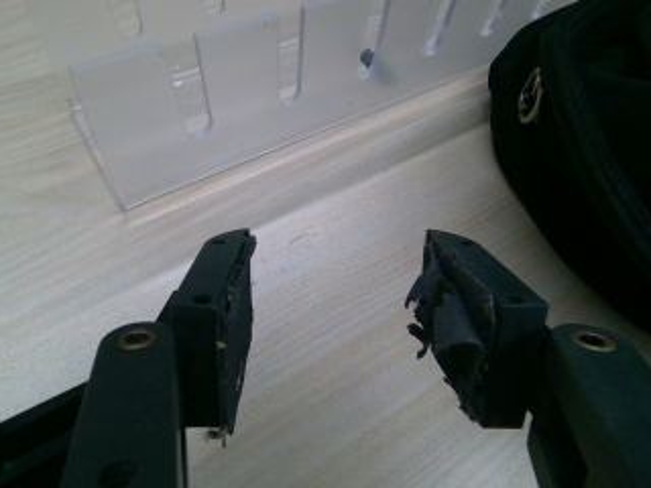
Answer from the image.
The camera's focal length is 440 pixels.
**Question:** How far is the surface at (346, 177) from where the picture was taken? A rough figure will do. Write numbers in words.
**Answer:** eight inches

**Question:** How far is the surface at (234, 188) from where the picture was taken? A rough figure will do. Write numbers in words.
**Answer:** eight inches

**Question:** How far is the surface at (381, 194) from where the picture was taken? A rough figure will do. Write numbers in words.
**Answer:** eight inches

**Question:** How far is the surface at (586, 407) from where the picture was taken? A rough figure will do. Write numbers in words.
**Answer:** two inches

